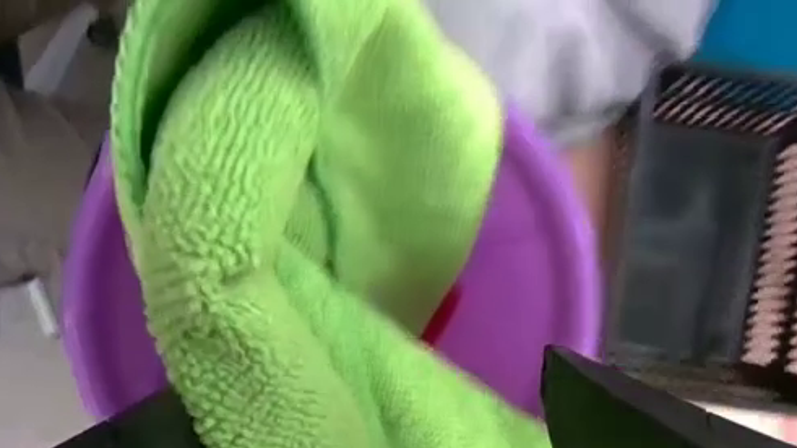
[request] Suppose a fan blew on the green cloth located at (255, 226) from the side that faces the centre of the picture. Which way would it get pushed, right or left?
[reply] left
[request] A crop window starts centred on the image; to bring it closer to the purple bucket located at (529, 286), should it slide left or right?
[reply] right
